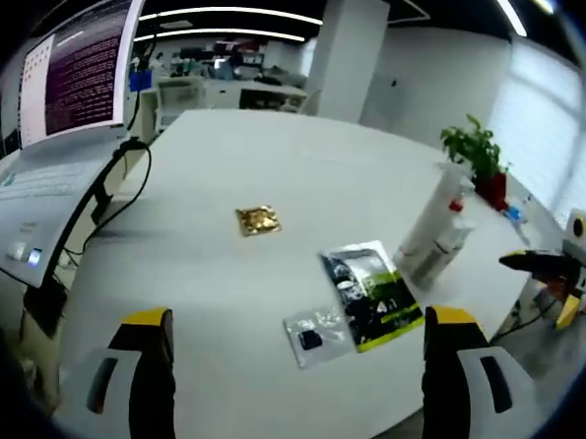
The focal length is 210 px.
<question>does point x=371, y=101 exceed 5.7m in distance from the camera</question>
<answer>no</answer>
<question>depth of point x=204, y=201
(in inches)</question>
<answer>I'd say 13.9in.</answer>
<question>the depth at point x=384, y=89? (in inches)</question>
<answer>Its depth is about 111.2in.</answer>
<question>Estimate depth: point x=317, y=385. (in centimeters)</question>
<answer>About 16.2cm from the camera.</answer>
